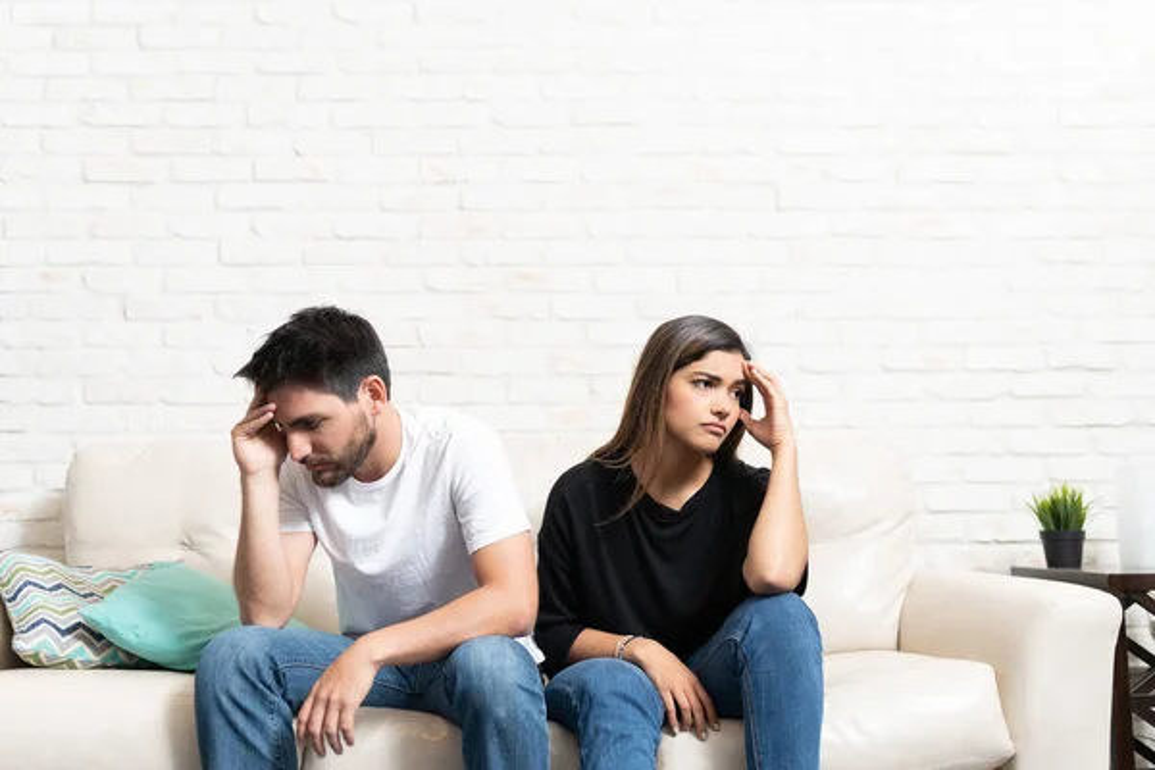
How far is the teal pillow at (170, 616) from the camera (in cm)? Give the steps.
Opposite edges: (82, 616), (239, 616)
Actual size ≈ 28.4 cm
Size in the image = 239 - 82 = 157 px
Focal length ≈ 1350 px
Distance = focal length · actual size / size in the image = 1350 · 28.4 / 157 = 244.2 cm
